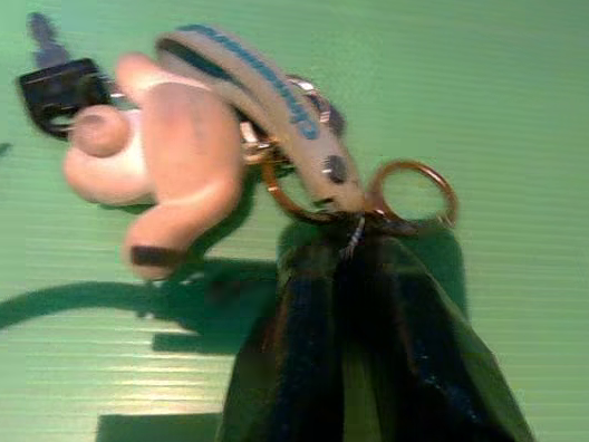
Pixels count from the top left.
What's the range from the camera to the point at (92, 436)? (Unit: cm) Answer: It's about 9.3 centimeters away.
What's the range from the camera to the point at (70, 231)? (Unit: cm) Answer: It's about 10.9 centimeters away.
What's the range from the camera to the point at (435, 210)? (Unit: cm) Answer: It's about 12.1 centimeters away.
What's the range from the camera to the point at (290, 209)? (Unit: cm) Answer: It's about 10.8 centimeters away.
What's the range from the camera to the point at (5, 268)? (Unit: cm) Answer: It's about 10.5 centimeters away.
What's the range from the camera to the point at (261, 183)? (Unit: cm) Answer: It's about 11.5 centimeters away.
